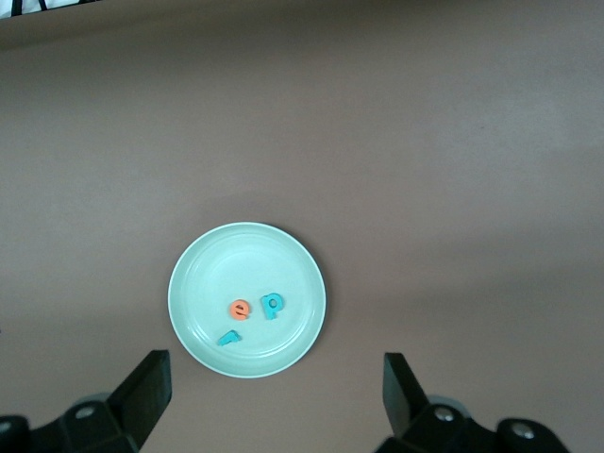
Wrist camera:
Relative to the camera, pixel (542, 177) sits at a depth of 46.5 cm.
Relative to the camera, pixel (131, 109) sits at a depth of 47.4 cm.
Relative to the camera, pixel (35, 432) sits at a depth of 10.4 cm.
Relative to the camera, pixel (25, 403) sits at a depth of 50.1 cm.
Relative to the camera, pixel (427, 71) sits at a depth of 46.1 cm.
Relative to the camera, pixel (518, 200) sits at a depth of 46.7 cm.
